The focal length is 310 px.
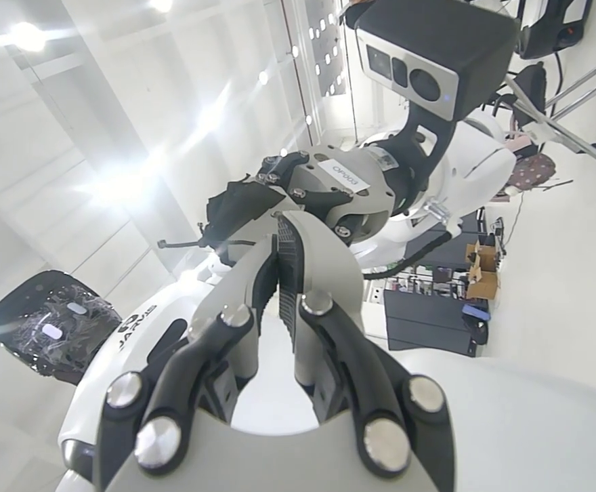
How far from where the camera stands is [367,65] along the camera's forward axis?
19.4cm

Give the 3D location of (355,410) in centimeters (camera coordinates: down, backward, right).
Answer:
(3.8, -7.3, 1.3)

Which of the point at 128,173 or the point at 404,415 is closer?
the point at 404,415

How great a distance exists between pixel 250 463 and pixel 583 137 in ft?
8.837

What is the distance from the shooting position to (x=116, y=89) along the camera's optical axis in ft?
10.484

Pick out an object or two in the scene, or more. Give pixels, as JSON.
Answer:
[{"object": "zip tie", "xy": [185, 242]}]

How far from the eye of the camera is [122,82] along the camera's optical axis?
10.771ft

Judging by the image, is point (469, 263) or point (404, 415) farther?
point (469, 263)

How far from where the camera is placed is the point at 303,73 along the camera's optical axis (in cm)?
649.9

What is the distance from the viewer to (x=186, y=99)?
413.8cm

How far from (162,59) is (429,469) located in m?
4.806

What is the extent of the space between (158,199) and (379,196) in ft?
14.322

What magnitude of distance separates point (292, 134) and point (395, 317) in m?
4.534

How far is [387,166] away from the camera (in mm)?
220

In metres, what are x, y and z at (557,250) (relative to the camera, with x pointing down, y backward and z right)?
(0.020, -2.315, 1.851)

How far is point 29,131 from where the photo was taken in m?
2.505

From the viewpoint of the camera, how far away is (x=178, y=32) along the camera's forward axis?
151.23 inches

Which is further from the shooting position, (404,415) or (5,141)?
(5,141)
